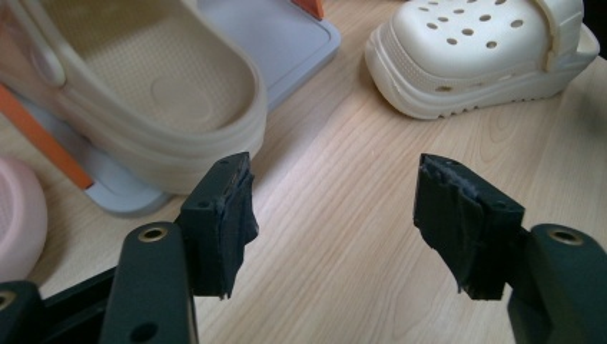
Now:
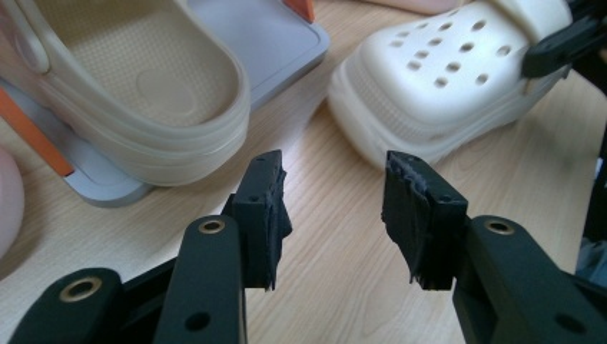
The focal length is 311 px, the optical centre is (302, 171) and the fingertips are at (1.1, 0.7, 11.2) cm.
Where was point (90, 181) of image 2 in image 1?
[110, 192]
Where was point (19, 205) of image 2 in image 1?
[42, 220]
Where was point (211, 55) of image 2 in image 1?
[225, 57]
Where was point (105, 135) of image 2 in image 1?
[122, 145]
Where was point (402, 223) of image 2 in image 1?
[444, 229]
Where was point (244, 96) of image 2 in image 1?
[260, 97]
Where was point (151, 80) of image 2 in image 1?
[165, 88]
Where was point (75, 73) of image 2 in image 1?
[91, 85]
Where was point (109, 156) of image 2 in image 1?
[128, 167]
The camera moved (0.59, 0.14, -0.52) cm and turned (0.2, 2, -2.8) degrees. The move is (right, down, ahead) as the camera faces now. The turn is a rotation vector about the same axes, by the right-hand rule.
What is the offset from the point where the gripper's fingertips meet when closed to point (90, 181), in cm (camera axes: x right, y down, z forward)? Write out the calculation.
Same point in image 1: (110, 192)
Lens distortion: small
Corrected for the turn = (110, 192) rotated by (-0.2, -2, 2.8) degrees = (94, 184)
Shift in x = 94 − 90 = 4 px, too small to triangulate
Estimated depth ≈ 17.7 cm
Right of the camera = (x − centre x) × depth ÷ focal length = (90 − 302) × 17.7 ÷ 311 = -12.1 cm
Down from the camera = (y − centre y) × depth ÷ focal length = (181 − 171) × 17.7 ÷ 311 = 0.6 cm
From the fingertips = (right, down, depth) − fingertips = (-12.1, 0.6, 17.7) − (1.1, 0.7, 11.2) = (-13.2, -0.1, 6.5) cm
Between the fingers? no
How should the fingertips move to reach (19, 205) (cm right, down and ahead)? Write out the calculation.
Same point in image 1: (42, 220)
Lens distortion: small
Corrected for the turn = (42, 220) rotated by (-0.2, -2, 2.8) degrees = (21, 209)
Shift in y = 209 − 205 = 4 px, too small to triangulate
Estimated depth ≈ 15.7 cm
Right of the camera = (x − centre x) × depth ÷ focal length = (19 − 302) × 15.7 ÷ 311 = -14.3 cm
Down from the camera = (y − centre y) × depth ÷ focal length = (205 − 171) × 15.7 ÷ 311 = 1.7 cm
From the fingertips = (right, down, depth) − fingertips = (-14.3, 1.7, 15.7) − (1.1, 0.7, 11.2) = (-15.4, 1.0, 4.5) cm
Between the fingers? no
